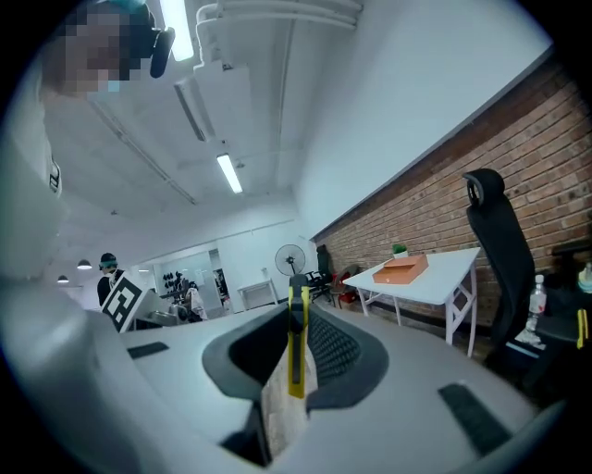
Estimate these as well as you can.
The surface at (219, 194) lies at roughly 3.81 m from the camera.
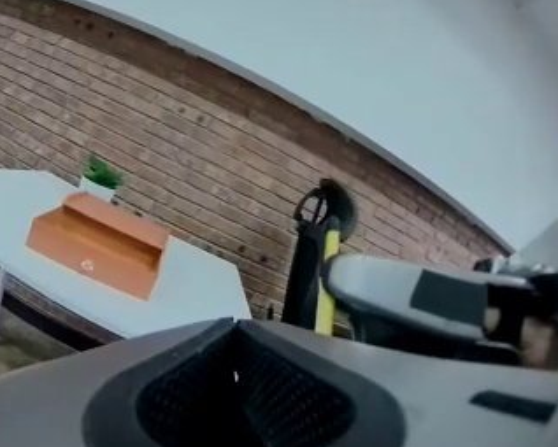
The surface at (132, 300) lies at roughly 0.41 m from the camera.
